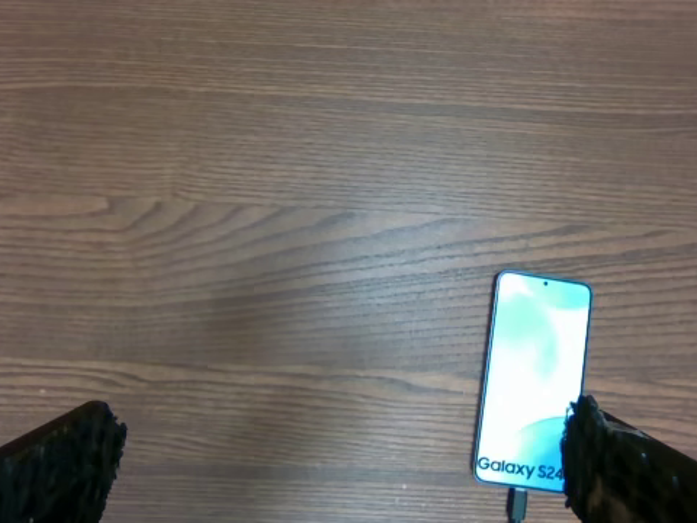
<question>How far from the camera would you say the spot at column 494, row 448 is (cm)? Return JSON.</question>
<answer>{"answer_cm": 34.7}</answer>
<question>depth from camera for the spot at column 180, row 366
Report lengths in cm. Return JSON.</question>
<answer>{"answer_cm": 34.8}</answer>
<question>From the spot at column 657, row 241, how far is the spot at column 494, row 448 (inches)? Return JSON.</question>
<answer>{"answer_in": 8.3}</answer>
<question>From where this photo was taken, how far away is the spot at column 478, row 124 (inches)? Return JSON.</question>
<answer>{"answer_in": 15.0}</answer>
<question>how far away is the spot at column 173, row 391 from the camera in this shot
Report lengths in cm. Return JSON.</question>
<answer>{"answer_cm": 34.6}</answer>
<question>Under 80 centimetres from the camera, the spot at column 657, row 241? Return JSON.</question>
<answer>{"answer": true}</answer>
